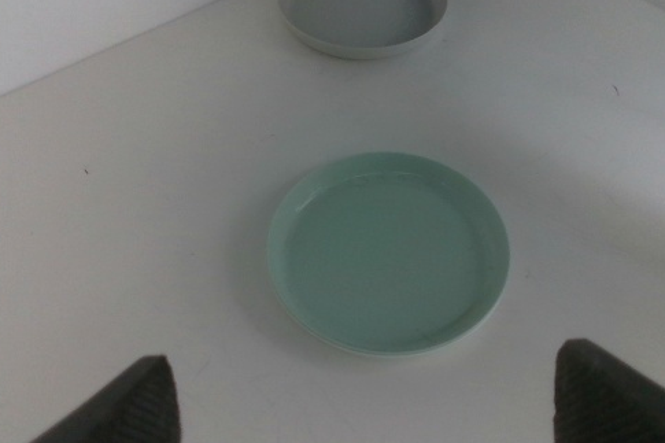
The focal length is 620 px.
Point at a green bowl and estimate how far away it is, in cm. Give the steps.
Position in the image: (387, 242)
Edge pixels: (269, 253), (508, 253)
Apparent span = 508 - 269 = 239 px
True span ≈ 18.0 cm
Distance = focal length × true span / apparent span = 620 × 18.0 / 239 = 46.7 cm
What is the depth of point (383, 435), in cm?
40.9
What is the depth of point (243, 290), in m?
0.479
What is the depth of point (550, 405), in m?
0.421
